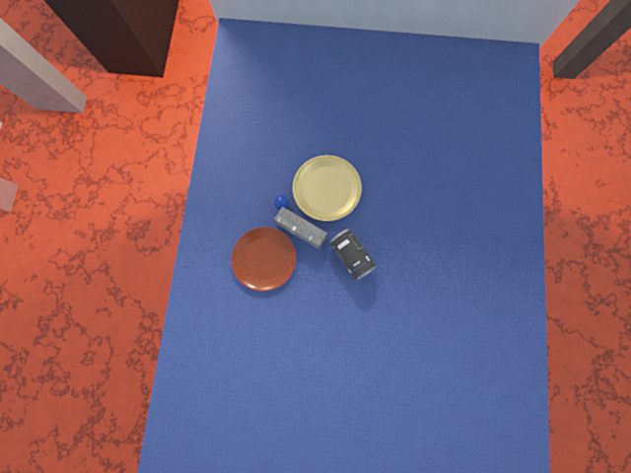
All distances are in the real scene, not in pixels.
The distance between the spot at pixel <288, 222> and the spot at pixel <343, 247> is 15.6 centimeters.
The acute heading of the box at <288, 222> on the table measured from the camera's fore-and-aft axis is 56°.
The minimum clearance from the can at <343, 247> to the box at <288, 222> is 1.7 centimeters.
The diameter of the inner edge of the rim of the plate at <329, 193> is 17.8 centimeters.
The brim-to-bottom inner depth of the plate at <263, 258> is 1.1 centimeters.
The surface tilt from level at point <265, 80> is 0°.
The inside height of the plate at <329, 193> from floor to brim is 1.6 centimeters.
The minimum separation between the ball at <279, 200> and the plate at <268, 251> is 5.2 centimeters.
